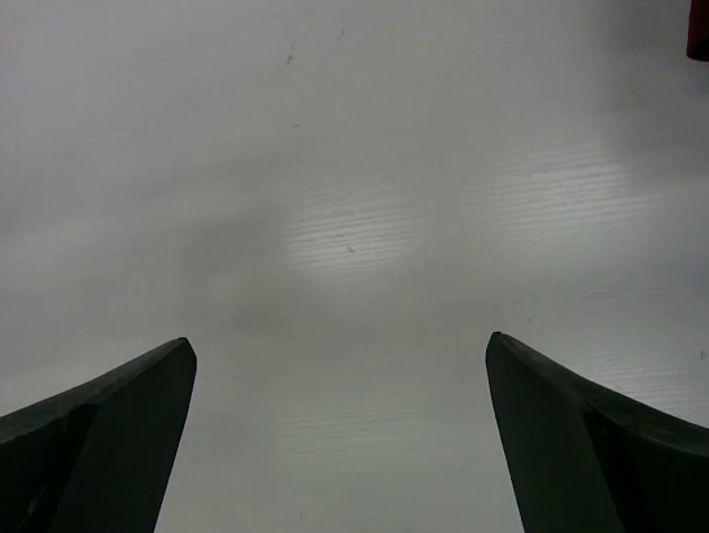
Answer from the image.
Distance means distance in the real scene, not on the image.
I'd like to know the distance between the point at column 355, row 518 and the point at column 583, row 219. About 28.6 cm, straight-line.
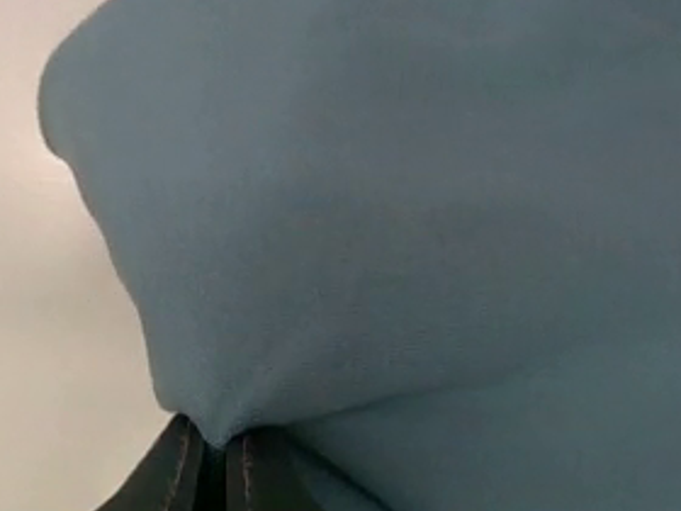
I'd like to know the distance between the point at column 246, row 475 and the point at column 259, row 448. About 1.1 cm, straight-line.
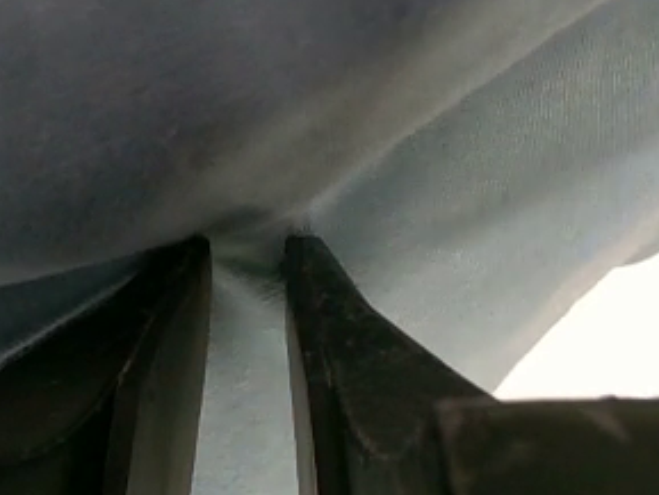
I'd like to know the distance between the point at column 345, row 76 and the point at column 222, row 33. About 1.7 cm, straight-line.
